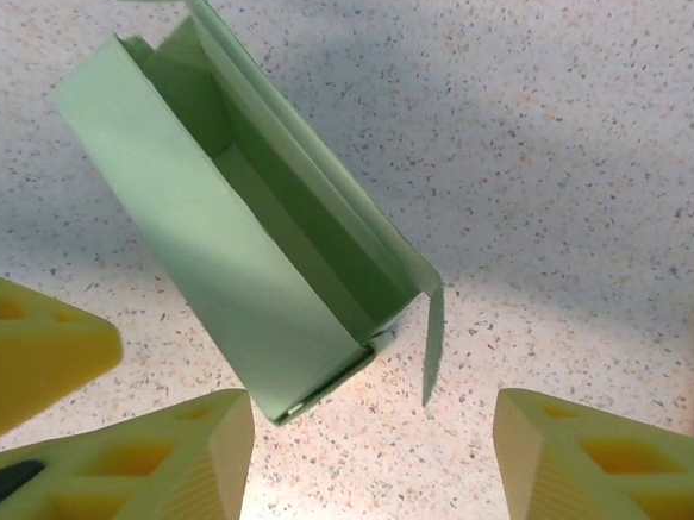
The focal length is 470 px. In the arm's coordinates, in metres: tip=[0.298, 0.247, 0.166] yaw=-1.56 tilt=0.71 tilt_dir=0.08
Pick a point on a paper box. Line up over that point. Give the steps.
Paper box: pixel (286, 261)
Going straight down, the gripper lands at: (389, 378)
Gap right in the image ≈ -0.030 m
Gap up in the image ≈ 0.040 m
Image right, in the arm's axes = (cos(yaw), sin(yaw)) = (cos(-1.56), sin(-1.56)) = (0.011, -1.000)
Image up, in the arm's axes = (-sin(yaw), cos(yaw)) = (1.000, 0.011)
Move = gap right × image right + gap up × image up = -0.030 × (0.011, -1.000) + 0.040 × (1.000, 0.011) = (0.040, 0.030) m
New position = tip + move = (0.298, 0.247) + (0.040, 0.030) = (0.338, 0.277) m
Distance to move = √(0.040² + 0.030²) = 0.050 m
Lined up already (within 0.02 m)? 0.050 ≥ 0.02, so no
